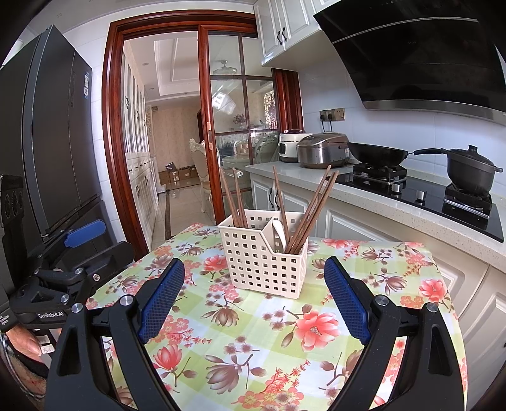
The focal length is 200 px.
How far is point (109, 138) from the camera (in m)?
1.025
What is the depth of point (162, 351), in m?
0.234
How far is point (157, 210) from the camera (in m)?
3.275
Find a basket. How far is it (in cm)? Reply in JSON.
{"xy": [257, 267], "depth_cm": 34.0}
